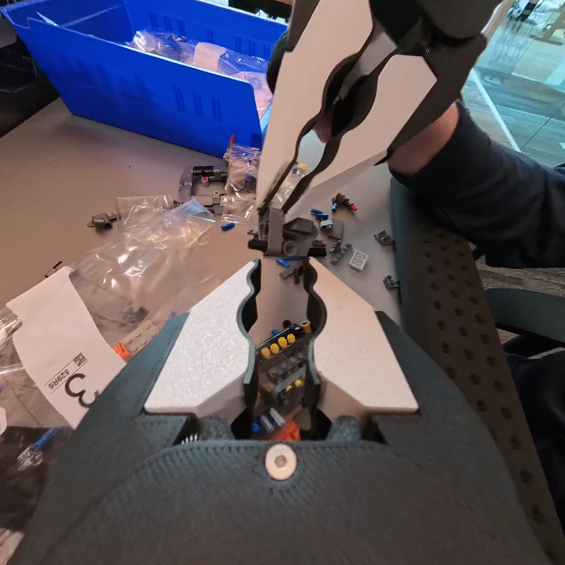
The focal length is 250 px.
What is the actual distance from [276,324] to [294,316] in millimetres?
19

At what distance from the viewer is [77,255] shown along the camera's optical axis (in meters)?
0.24

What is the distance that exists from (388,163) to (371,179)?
4.82 inches

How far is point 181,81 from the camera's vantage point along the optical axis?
279mm

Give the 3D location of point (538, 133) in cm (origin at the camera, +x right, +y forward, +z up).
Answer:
(233.7, 231.5, 135.0)

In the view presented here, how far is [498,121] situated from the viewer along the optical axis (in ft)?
7.75

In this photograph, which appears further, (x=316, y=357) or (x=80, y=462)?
(x=316, y=357)

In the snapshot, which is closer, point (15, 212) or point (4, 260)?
point (4, 260)

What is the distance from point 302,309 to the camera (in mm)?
250

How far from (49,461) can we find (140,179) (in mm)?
291

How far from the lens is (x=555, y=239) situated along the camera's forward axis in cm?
28.4

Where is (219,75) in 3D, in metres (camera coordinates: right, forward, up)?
(-0.065, 0.263, 0.212)

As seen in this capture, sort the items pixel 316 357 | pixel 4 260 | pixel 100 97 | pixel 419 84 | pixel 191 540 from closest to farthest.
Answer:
pixel 191 540 → pixel 316 357 → pixel 419 84 → pixel 4 260 → pixel 100 97

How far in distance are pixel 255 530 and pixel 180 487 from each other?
0.050 feet

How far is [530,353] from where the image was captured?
46.7 centimetres

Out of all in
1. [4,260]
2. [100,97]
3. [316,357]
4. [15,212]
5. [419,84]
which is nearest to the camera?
[316,357]

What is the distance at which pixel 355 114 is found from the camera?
0.422 feet

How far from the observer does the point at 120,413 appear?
0.06 m

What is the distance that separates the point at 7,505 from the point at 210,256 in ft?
0.69

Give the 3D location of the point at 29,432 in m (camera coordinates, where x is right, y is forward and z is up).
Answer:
(-0.137, 0.135, -0.082)

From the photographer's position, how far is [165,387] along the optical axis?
0.219 ft

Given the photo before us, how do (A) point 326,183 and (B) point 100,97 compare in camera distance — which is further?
(B) point 100,97

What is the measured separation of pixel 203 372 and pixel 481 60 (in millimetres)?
4795
